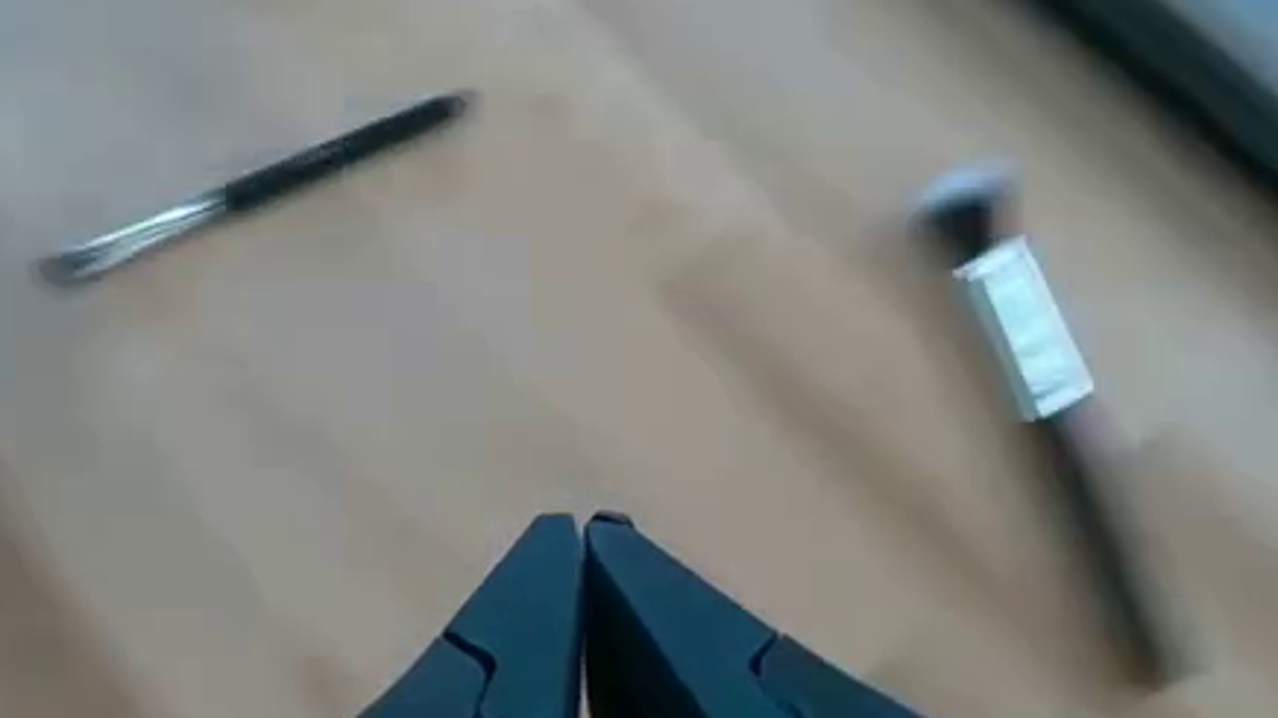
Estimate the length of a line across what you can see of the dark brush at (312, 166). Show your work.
Actual size: about 13.6 cm
Edges: (45, 278), (467, 102)
Apparent size = sqrt((467 - 45)^2 + (278 - 102)^2) = 457 px
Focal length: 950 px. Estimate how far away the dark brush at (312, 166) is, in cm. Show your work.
Depth = focal length * actual size / apparent size = 950 * 13.6 / 457 = 28.3 cm
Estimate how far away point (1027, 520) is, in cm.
24.3
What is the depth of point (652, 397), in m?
0.258
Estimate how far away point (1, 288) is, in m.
0.281
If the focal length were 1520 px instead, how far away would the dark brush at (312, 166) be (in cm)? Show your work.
Depth = focal length * actual size / apparent size = 1520 * 13.6 / 457 = 45.2 cm
